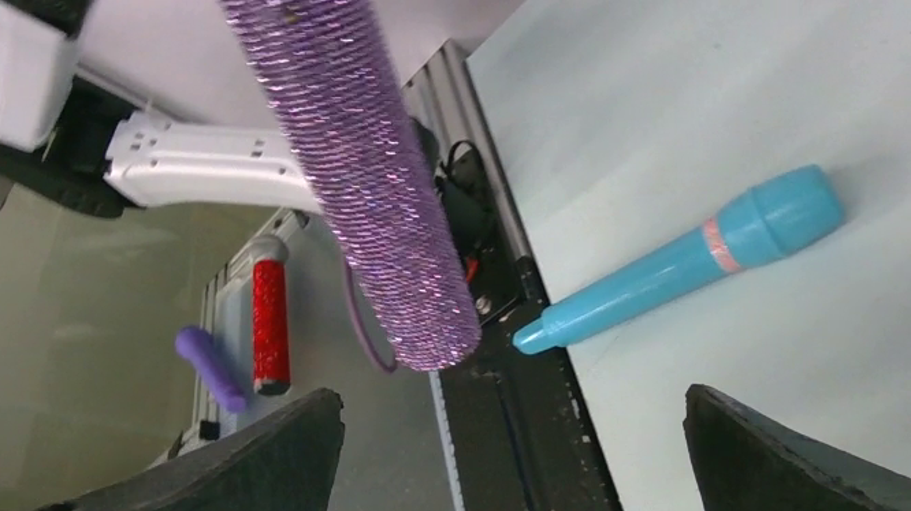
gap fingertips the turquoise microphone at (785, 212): 24.4 centimetres
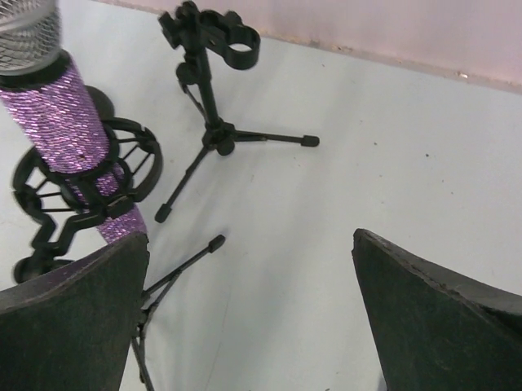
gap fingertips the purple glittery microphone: 13.5 centimetres
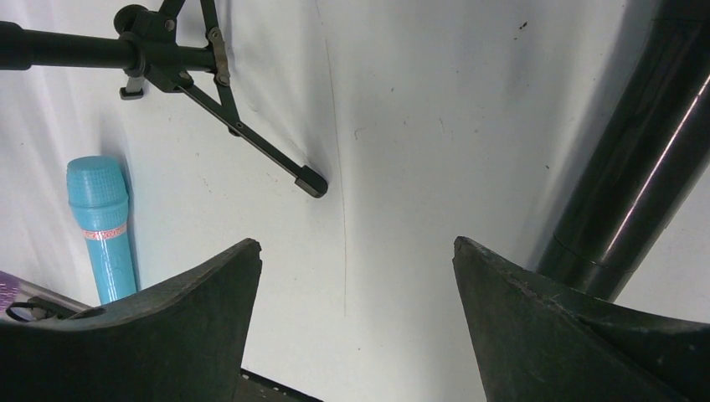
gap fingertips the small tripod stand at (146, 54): 15.0 centimetres
